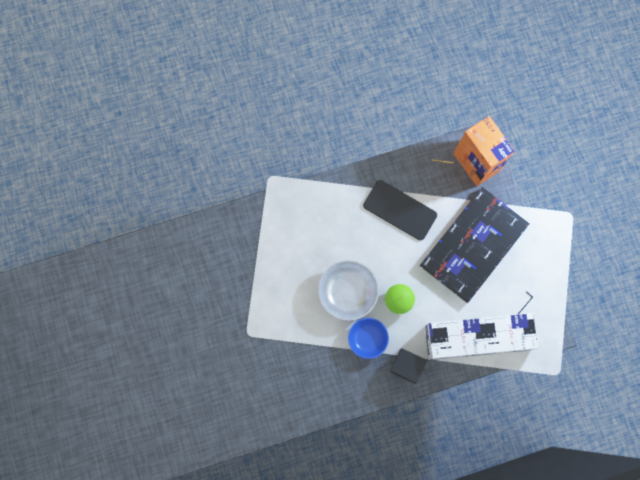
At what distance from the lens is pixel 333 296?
6.795 feet

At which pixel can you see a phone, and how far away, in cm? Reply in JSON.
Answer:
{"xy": [400, 210], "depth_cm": 210.1}

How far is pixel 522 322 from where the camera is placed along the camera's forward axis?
6.553 ft

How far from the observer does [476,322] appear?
2.00 m

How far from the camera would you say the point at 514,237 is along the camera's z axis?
2077 mm

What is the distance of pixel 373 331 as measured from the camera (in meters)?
2.06

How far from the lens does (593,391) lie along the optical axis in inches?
104.16

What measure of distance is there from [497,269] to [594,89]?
965 mm

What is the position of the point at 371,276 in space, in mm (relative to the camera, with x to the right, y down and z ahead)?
(110, 78, 2058)

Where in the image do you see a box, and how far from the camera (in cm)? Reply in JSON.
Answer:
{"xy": [483, 151], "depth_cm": 196.0}

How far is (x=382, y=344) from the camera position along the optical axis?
2047mm

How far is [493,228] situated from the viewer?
208.0 centimetres

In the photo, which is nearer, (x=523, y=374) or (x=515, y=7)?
(x=523, y=374)

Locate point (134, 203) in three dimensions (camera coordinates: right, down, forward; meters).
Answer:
(-0.526, -0.104, 2.731)

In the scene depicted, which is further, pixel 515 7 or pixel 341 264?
pixel 515 7

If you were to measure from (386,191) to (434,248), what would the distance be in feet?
0.54

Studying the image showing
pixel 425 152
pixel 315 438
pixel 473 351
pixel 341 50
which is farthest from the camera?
pixel 341 50

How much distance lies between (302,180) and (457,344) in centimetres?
49.2

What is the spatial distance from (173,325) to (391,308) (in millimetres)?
468
